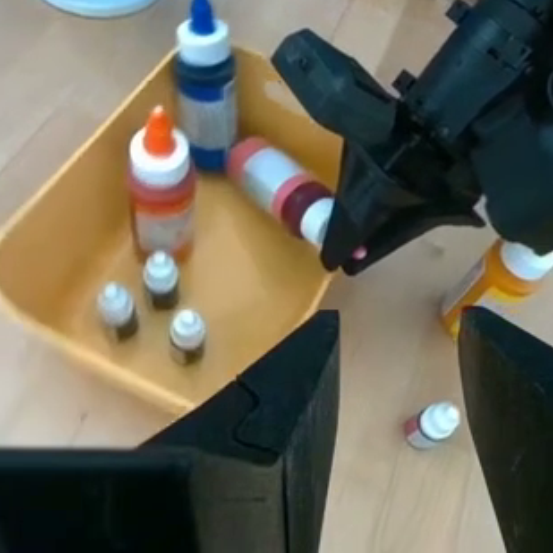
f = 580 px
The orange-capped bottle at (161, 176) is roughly 3.1 centimeters across.
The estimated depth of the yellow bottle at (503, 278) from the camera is 32.0 centimeters.
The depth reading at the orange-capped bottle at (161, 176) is 27.9 centimeters.
